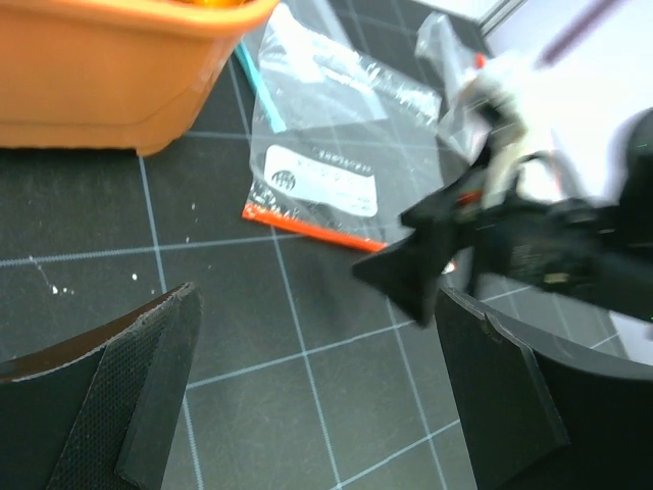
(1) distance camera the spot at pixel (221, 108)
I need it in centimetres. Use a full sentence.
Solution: The spot at pixel (221, 108) appears at a camera distance of 39.2 cm.
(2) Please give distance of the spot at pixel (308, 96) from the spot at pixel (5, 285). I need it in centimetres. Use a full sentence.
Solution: The distance separating the spot at pixel (308, 96) and the spot at pixel (5, 285) is roughly 33.9 cm.
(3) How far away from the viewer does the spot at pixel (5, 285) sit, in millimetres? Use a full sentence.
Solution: Looking through the camera, the spot at pixel (5, 285) is about 255 mm away.
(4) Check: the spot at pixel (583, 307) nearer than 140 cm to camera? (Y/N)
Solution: Y
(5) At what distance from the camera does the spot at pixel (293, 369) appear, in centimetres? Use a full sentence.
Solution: Seen from the camera, the spot at pixel (293, 369) lies at a depth of 33.6 cm.
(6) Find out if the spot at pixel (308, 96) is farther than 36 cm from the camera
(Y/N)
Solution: Y
